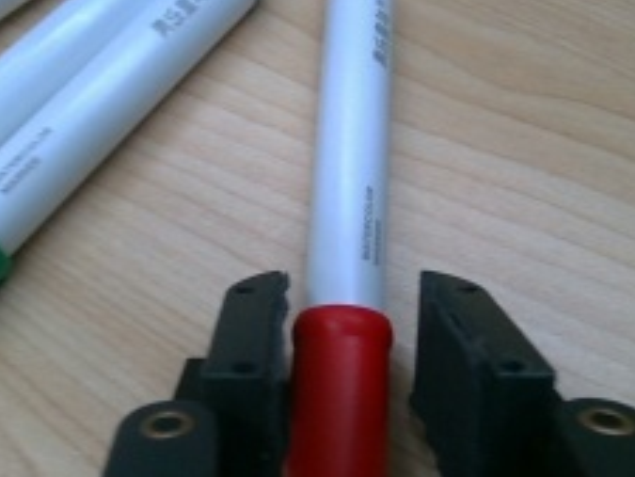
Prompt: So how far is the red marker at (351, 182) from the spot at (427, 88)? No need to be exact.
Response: Roughly 5 cm.

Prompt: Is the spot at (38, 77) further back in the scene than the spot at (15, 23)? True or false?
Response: False.

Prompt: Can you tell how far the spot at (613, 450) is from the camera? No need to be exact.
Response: Roughly 6 cm.

